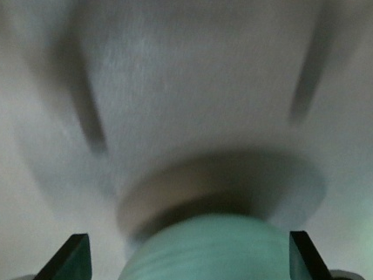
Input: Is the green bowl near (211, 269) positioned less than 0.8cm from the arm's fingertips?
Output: no
